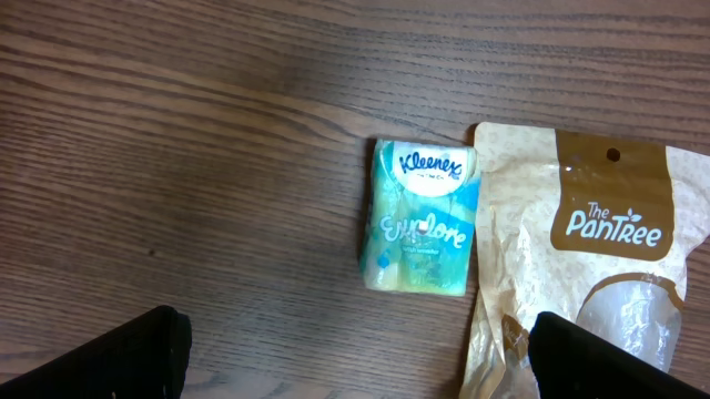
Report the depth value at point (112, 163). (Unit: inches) Seen from the camera, point (112, 163) lies at a depth of 7.3 inches.
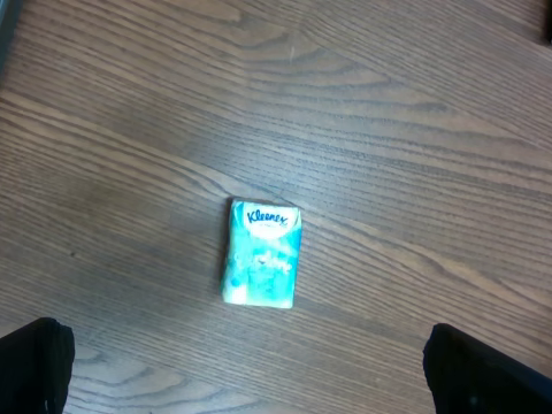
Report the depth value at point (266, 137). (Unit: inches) Seen from the camera, point (266, 137) lies at a depth of 11.6 inches.
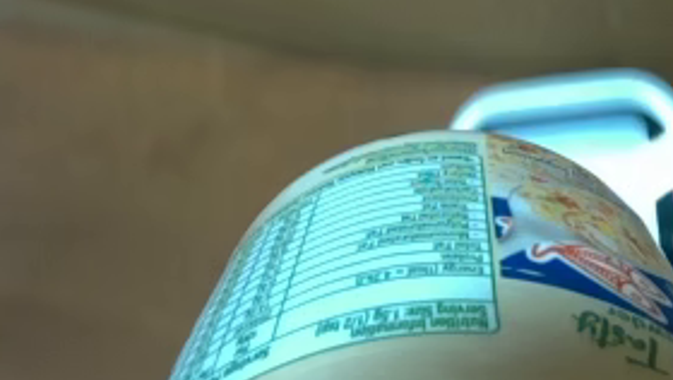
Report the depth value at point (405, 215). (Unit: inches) Seen from the camera, point (405, 215) lies at a depth of 3.4 inches.
